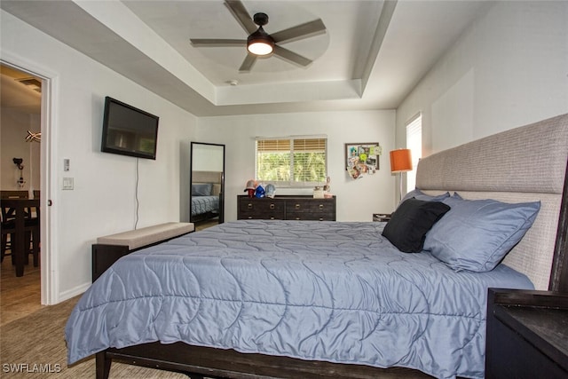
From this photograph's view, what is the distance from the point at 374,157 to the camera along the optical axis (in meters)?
4.61

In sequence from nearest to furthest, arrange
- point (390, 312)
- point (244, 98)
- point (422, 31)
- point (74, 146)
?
point (390, 312) < point (422, 31) < point (74, 146) < point (244, 98)

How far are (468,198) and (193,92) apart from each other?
3.64m

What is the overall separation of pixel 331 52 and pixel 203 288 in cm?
309

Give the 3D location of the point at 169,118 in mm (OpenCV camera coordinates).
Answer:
(-1920, -1186, 4258)

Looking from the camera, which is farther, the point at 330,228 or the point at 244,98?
the point at 244,98

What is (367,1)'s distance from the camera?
227 cm

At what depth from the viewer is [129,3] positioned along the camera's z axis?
7.77ft

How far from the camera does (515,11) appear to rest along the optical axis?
1.67 m

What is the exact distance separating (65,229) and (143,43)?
205 cm

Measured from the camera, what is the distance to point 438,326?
1100mm

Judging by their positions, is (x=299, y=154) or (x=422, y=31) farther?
(x=299, y=154)

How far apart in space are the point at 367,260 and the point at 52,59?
3.25 meters

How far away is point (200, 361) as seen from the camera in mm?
1271

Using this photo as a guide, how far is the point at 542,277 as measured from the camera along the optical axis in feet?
3.50

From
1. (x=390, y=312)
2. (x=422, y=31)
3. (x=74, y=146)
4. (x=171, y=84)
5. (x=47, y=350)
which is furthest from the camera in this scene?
(x=171, y=84)

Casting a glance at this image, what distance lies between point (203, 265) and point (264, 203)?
3.12 metres

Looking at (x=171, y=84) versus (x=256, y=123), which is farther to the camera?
(x=256, y=123)

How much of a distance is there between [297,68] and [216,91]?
153 centimetres

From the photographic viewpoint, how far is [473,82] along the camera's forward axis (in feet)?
7.01

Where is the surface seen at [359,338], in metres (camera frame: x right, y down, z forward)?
(0.34, 0.66, 1.13)

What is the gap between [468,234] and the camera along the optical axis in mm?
1224

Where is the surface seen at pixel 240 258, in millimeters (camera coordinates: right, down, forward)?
(-225, 362, 1334)
